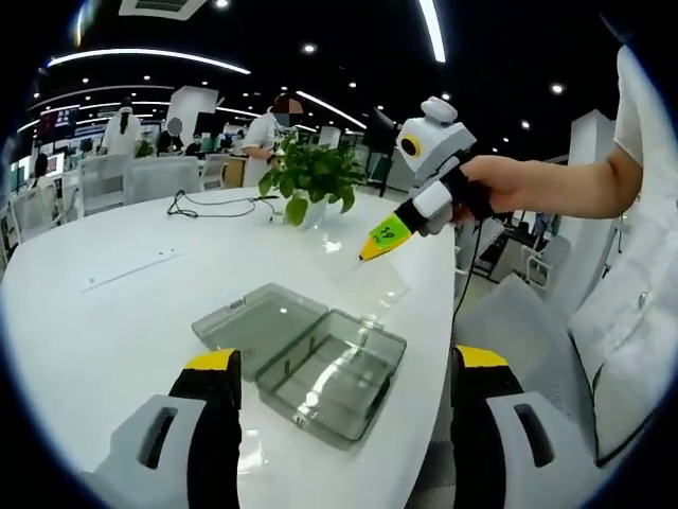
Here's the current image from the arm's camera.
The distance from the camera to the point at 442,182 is 0.180 metres.
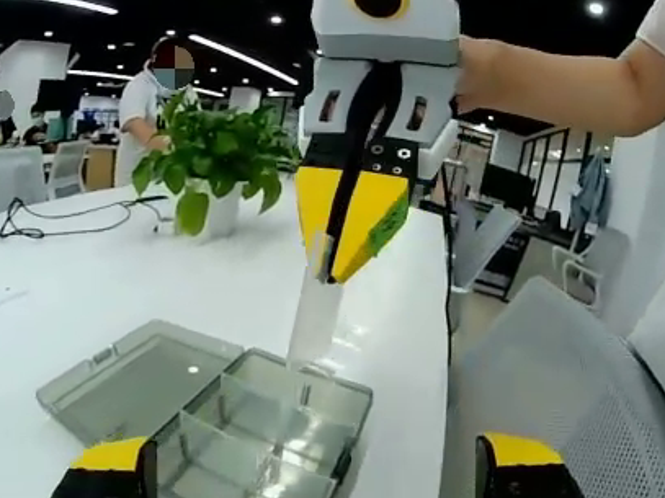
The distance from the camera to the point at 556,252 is 2.381 metres.
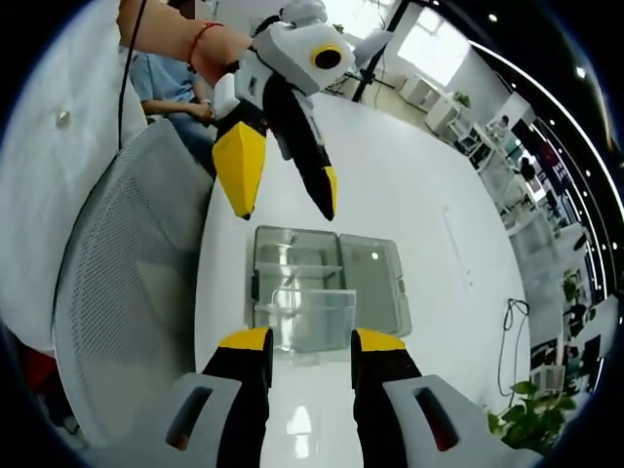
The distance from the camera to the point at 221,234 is 0.287 metres.
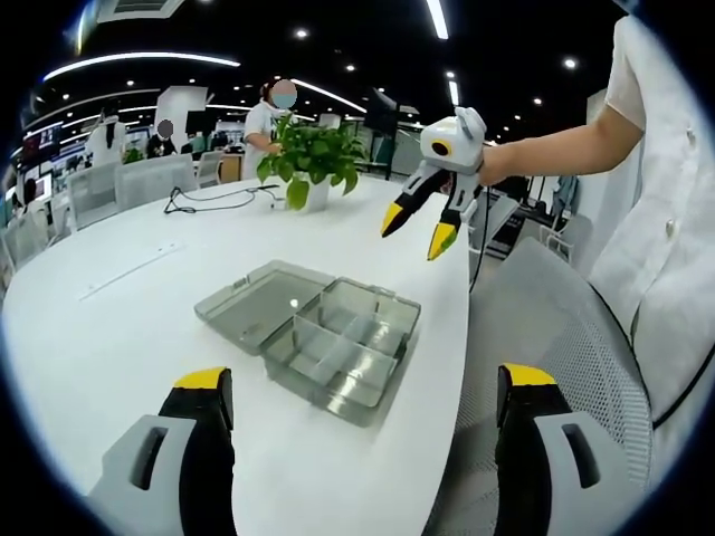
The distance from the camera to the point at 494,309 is 0.317 metres.
